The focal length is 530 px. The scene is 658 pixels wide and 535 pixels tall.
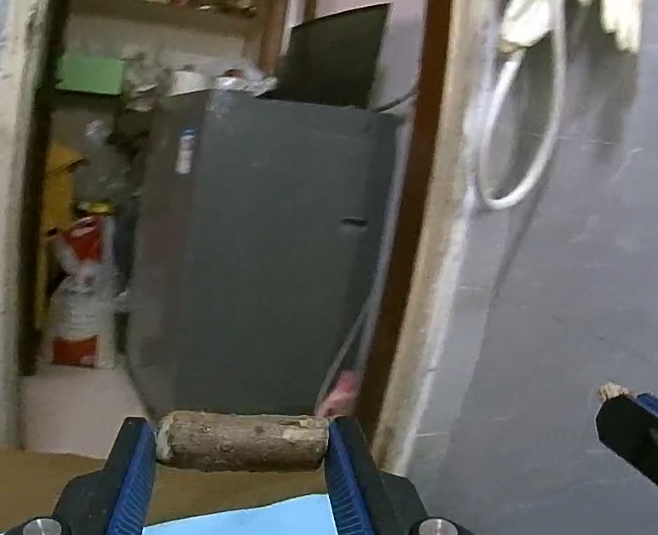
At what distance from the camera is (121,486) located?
85 mm

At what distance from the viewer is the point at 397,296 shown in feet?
3.24

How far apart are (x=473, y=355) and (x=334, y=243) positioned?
1.427 ft

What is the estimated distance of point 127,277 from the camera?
1.56m

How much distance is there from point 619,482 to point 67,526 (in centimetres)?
81.7

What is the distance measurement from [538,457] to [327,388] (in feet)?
2.01

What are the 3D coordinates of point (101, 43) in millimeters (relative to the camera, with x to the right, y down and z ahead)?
(-790, -833, 1649)

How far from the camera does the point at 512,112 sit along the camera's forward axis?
0.88 metres

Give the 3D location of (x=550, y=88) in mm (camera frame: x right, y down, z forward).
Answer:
(390, -306, 808)

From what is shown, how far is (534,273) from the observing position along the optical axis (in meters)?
0.87

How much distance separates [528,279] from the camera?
886 mm

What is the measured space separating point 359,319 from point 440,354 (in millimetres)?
366

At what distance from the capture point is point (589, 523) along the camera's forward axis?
27.10 inches

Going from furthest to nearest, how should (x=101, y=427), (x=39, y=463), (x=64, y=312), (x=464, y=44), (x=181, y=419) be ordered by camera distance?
(x=64, y=312)
(x=101, y=427)
(x=464, y=44)
(x=39, y=463)
(x=181, y=419)

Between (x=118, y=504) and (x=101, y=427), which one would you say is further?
(x=101, y=427)

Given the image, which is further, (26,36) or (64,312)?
(64,312)

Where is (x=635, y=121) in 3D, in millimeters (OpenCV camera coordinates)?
(485, -227, 690)

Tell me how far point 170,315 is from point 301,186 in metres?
0.42

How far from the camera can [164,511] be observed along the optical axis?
27.6cm

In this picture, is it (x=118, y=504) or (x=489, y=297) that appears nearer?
(x=118, y=504)

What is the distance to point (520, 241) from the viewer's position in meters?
0.91

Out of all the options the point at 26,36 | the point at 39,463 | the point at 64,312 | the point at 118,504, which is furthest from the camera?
the point at 64,312

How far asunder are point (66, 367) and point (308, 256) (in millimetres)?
869
